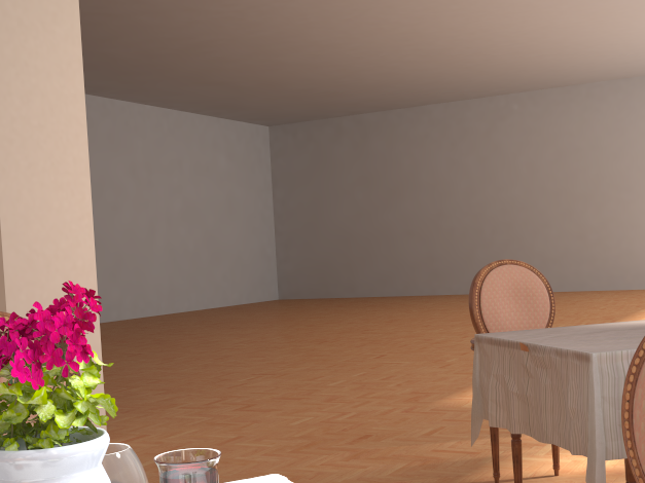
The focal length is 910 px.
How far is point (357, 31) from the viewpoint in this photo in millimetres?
12577

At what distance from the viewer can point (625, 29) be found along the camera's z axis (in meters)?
13.3

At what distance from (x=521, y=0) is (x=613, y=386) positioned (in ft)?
31.7

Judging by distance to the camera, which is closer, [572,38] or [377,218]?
[572,38]

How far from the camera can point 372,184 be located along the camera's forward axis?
19.9 m

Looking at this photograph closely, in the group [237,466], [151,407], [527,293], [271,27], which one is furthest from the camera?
[271,27]

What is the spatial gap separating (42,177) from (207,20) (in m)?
7.11

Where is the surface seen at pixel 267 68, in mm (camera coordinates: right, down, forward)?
(-865, -2752, 14712)

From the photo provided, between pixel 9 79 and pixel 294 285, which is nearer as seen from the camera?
pixel 9 79

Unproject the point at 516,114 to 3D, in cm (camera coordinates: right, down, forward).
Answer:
(389, -253, 1831)

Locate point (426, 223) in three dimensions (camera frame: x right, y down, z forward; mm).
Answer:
(2201, -377, 19309)

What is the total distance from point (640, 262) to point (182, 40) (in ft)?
31.7

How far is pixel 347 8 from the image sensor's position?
11400mm

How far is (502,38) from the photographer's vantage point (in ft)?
44.1

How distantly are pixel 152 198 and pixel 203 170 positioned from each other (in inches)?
69.5

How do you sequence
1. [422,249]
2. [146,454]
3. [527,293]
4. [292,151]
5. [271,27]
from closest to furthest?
[527,293] → [146,454] → [271,27] → [422,249] → [292,151]

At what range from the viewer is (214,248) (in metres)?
19.1

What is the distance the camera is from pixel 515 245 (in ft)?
60.2

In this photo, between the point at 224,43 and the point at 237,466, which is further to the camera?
the point at 224,43

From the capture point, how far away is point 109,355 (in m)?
10.2

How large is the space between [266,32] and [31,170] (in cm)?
796

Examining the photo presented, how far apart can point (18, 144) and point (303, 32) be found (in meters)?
8.15

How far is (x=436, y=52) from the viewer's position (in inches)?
559
